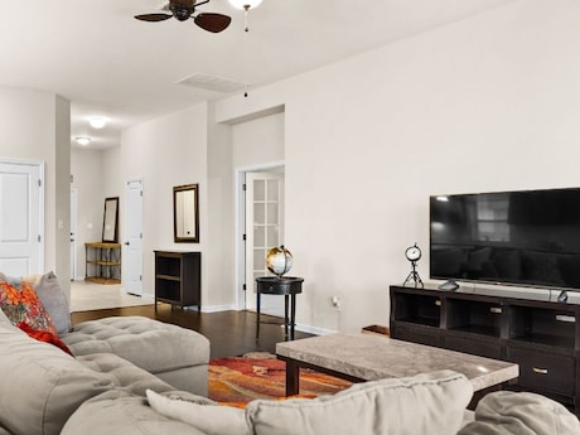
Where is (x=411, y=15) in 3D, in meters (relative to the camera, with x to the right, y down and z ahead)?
(1.00, -1.67, 4.48)

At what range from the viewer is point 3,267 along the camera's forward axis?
20.7 ft

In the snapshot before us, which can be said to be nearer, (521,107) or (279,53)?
(521,107)

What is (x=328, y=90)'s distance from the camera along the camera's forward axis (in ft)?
18.8

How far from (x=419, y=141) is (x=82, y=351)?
3426mm

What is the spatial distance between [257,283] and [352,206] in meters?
1.25

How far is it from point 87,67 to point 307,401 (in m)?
5.61

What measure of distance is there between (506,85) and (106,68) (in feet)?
13.2

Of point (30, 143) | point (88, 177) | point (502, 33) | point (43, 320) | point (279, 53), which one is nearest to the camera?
point (43, 320)

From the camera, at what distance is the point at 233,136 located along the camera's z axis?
24.7 ft

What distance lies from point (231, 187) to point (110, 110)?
2.19 meters

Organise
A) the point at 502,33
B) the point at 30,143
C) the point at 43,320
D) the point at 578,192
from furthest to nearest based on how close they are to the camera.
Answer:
the point at 30,143, the point at 502,33, the point at 578,192, the point at 43,320

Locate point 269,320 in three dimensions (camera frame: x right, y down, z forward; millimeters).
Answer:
(-261, 1276, 6461)

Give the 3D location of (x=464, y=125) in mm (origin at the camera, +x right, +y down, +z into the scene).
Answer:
(1456, -769, 4550)

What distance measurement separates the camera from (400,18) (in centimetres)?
453

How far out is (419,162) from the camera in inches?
192

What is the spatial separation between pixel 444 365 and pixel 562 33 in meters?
2.72

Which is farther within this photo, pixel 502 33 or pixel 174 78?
pixel 174 78

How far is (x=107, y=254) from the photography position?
1140 centimetres

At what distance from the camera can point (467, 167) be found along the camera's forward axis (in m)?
4.53

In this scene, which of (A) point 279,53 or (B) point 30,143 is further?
(B) point 30,143

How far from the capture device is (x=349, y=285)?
546 centimetres

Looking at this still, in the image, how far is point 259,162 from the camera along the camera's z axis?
7.07m
